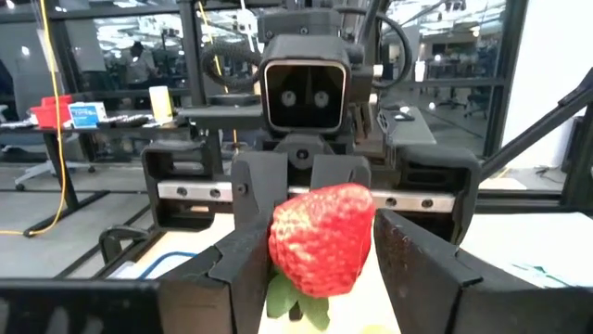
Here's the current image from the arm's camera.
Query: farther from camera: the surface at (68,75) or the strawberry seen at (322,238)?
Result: surface at (68,75)
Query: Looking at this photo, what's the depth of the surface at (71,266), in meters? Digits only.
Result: 1.839
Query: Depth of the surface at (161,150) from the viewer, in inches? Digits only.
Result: 6.5
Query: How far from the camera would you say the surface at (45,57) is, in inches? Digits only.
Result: 125.4
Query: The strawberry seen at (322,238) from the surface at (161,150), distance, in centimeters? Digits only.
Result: 11.8
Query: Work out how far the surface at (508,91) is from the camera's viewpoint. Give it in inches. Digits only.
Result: 117.3
